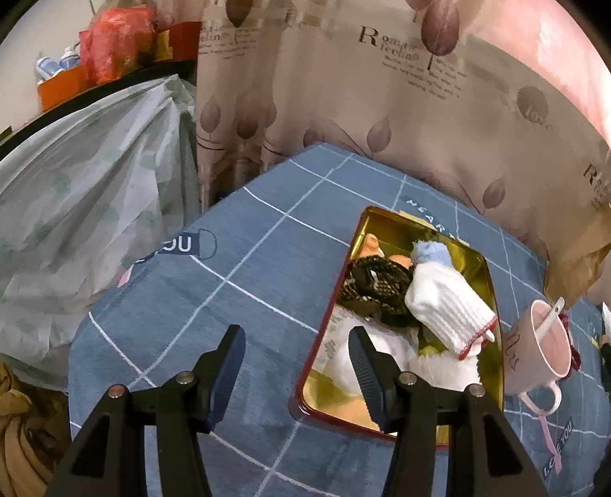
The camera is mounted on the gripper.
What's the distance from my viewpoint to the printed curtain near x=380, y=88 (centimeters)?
Maybe 40.2 centimeters.
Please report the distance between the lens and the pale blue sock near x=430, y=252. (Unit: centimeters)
About 23.6 centimeters.
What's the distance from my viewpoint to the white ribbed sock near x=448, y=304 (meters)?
It's roughly 0.164 meters from the lens.
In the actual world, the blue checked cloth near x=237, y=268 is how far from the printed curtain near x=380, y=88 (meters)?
0.439 meters or so.
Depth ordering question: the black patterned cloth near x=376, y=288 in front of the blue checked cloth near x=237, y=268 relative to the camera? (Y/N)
Y
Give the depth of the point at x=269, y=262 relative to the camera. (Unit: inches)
Estimated at 10.4 inches.
